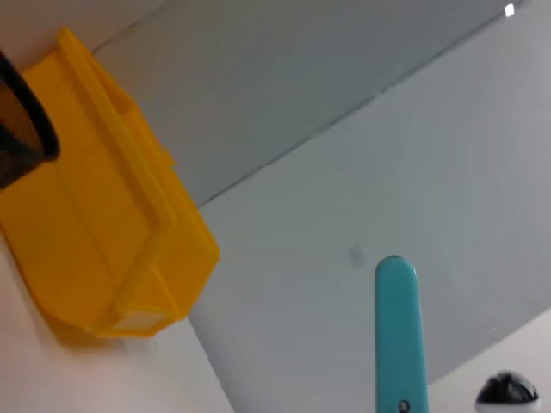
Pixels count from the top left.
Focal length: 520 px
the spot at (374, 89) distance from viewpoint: 80.9 centimeters.
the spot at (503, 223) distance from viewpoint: 77.3 centimeters.
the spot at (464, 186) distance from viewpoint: 79.1 centimeters.
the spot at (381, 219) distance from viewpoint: 79.6 centimeters.
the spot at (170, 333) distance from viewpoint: 64.8 centimeters.
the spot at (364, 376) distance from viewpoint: 75.4 centimeters.
